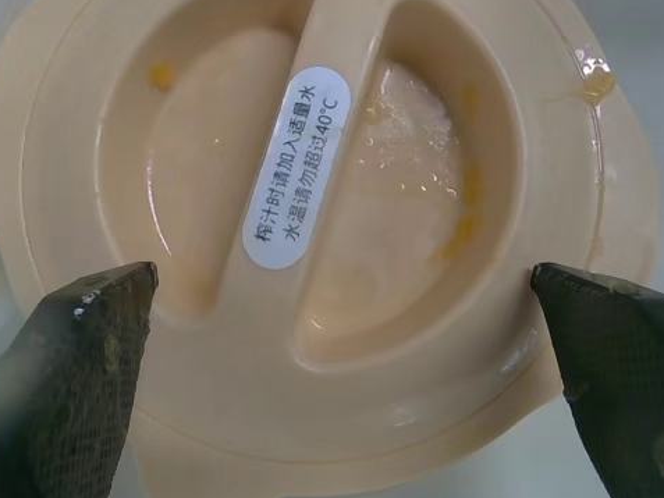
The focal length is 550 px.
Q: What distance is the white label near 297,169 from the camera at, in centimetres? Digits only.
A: 10.0
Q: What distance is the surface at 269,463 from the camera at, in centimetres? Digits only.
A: 10.3
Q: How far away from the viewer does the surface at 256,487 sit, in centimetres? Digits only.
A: 10.3
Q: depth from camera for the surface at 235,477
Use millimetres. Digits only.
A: 103
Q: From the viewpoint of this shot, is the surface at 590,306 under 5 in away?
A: yes
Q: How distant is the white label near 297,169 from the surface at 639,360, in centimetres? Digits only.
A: 6.1
